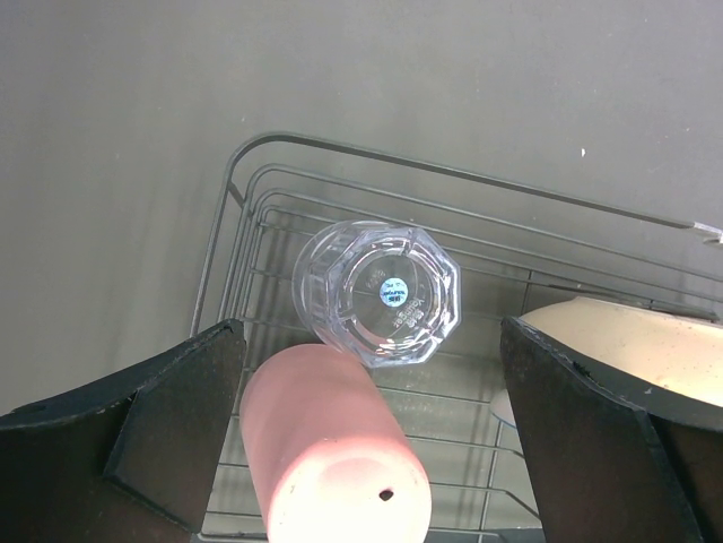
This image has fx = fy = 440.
* **foreground pick, the point at (x=550, y=361) vs the point at (x=252, y=273):** the point at (x=550, y=361)
* **camera-to-point at (x=232, y=94) distance:** 0.29 m
* **measured distance the point at (x=232, y=94) to the point at (x=242, y=51):** 0.03 m
* **camera range to the point at (x=523, y=209):** 0.34 m
* **the point at (x=242, y=51) z-depth:** 0.29 m
* **distance from camera to the point at (x=267, y=197):** 0.29 m
* **the point at (x=539, y=324) depth value:** 0.25 m
* **3D dist the point at (x=523, y=209) to the point at (x=550, y=361):** 0.26 m
